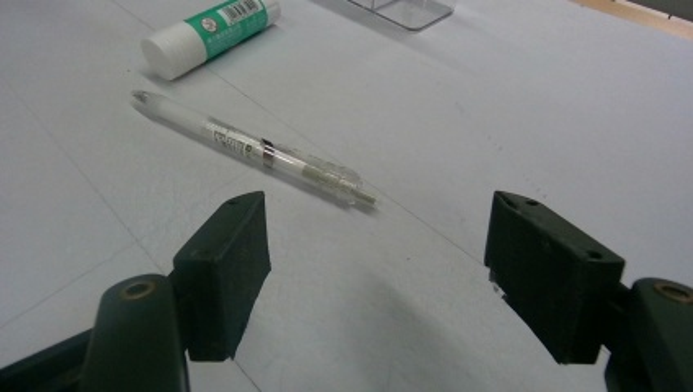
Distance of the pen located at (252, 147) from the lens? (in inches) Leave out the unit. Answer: 6.8
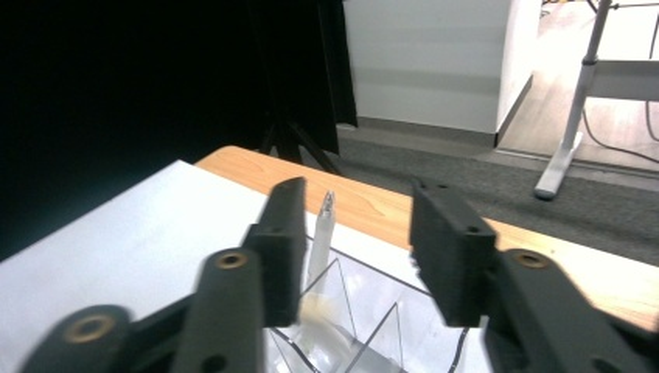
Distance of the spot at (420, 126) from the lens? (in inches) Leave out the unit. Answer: 68.0
